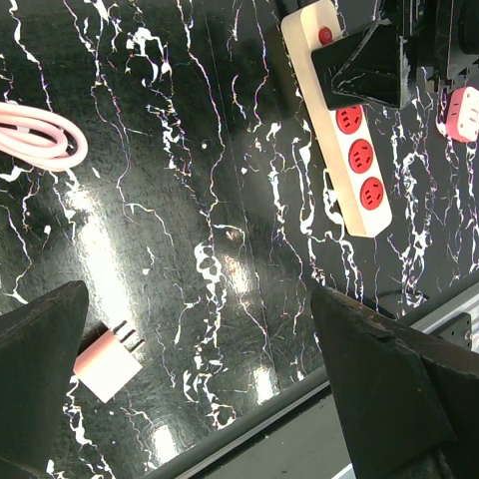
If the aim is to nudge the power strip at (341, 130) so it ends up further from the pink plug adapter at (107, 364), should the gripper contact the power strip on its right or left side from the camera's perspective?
Left.
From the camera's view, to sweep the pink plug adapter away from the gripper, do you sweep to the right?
No.
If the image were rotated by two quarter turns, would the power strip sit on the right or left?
Left.
